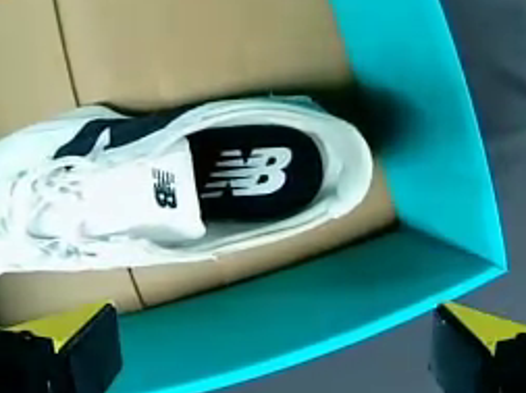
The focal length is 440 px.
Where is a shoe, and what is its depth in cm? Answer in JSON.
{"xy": [94, 188], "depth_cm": 21.8}
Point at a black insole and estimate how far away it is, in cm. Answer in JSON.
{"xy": [260, 169], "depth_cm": 27.7}
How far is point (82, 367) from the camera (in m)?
0.082
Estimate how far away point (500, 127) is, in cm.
35.8
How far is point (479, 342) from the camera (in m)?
0.083
